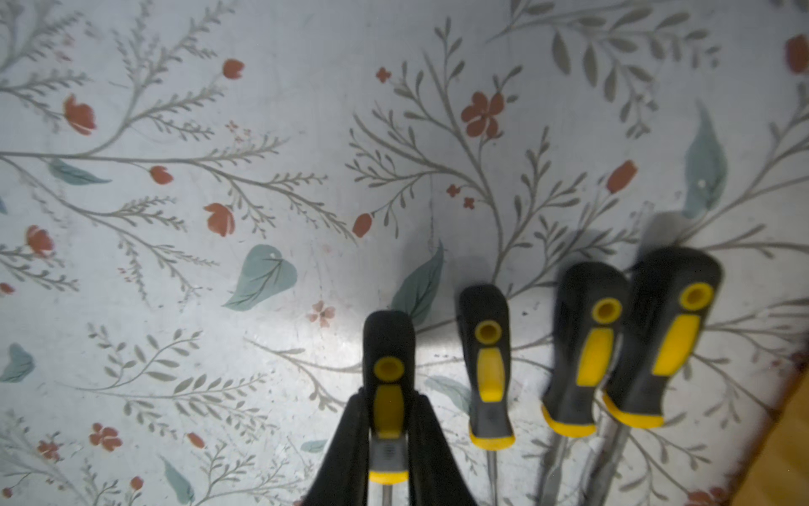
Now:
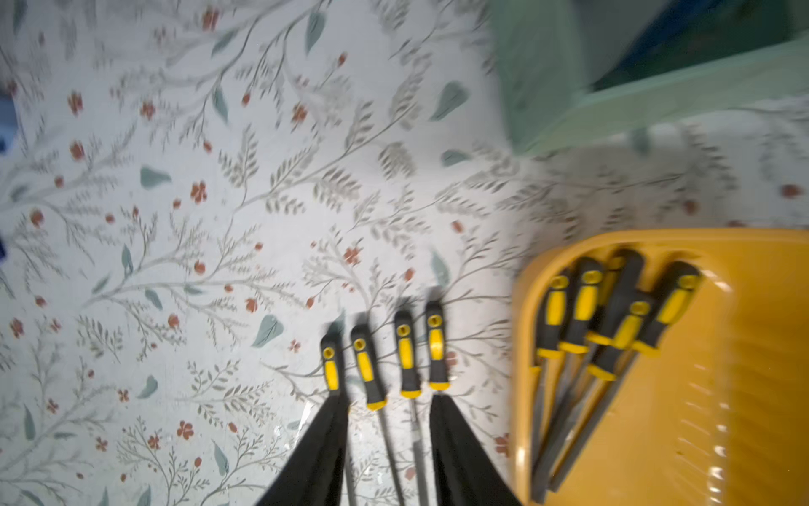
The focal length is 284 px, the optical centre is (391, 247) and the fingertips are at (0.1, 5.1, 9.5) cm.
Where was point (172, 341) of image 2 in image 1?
[46, 282]
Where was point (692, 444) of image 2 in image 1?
out of view
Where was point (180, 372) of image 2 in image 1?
[77, 344]
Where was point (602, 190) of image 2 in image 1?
out of view
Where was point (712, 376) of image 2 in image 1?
out of view
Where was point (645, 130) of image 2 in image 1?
out of view
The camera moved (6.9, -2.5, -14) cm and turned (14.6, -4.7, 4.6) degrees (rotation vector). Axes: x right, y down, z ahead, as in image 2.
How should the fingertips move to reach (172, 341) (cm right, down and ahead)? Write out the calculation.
Same point in image 1: (46, 282)
Lens distortion: small
With the camera's turn undone = (46, 282) rotated by (-14.6, 4.7, -4.6) degrees = (82, 380)
Parallax in x = 82 - 172 = -90 px
Pixels from centre = 82 - 391 = -309 px
Depth = (focal length * move right - pixels from centre * move ahead) / parallax = (284 * 6.9 - (-309) * (-14)) / (-90) = (1959.6 - 4326) / (-90) = -2366.4 / (-90) = 26.3 cm
Right of the camera ~ -20.4 cm
Down from the camera ~ 8.1 cm
From the fingertips = (right, down, depth) - fingertips = (-20.4, 8.1, 26.3) - (0.1, 5.1, 9.5) = (-20.5, 3.0, 16.8) cm
Between the fingers? no
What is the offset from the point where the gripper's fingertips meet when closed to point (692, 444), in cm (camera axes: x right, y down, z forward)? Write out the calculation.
Same point in image 1: out of view, so can't triangulate
Depth ~ 20.2 cm
Right of the camera ~ 21.5 cm
Down from the camera ~ 13.1 cm
From the fingertips = (right, down, depth) - fingertips = (21.5, 13.1, 20.2) - (0.1, 5.1, 9.5) = (21.4, 8.0, 10.7) cm
Between the fingers? no
